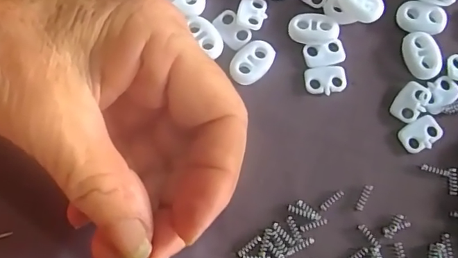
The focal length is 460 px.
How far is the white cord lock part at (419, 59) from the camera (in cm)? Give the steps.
Edges: (421, 31), (421, 79)
Actual size: about 2.2 cm
Size in the image = 79 - 31 = 48 px
Distance from the camera = focal length * actual size / size in the image = 460 * 2.2 / 48 = 21.1 cm
